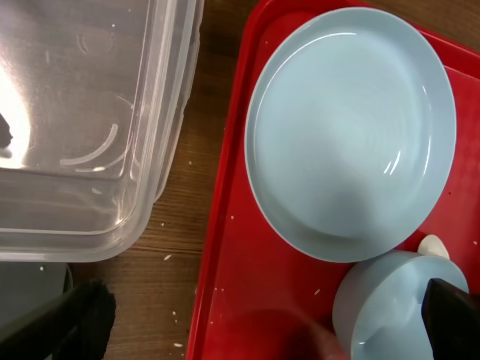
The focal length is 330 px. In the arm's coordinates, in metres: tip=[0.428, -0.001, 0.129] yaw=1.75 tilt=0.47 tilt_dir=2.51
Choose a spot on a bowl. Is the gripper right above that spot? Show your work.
Bowl: at (351, 126)
Spot straight below the gripper: (198, 202)
Offset right in the picture ≈ 0.117 m
Offset up in the picture ≈ 0.054 m
Picture right, in the arm's axes = (cos(yaw), sin(yaw)) = (cos(1.75), sin(1.75)) = (-0.178, 0.984)
Picture up, in the arm's axes = (-sin(yaw), cos(yaw)) = (-0.984, -0.178)
Move = offset right * picture right + offset up * picture up = 0.117 * (-0.178, 0.984) + 0.054 * (-0.984, -0.178) = (-0.074, 0.106) m
Goal = tip + move = (0.428, -0.001) + (-0.074, 0.106) = (0.354, 0.105) m
Length of the move = sqrt((-0.074)^2 + 0.106^2) = 0.129 m
Lined up (within 0.02 m)? 0.129 >= 0.02, so no
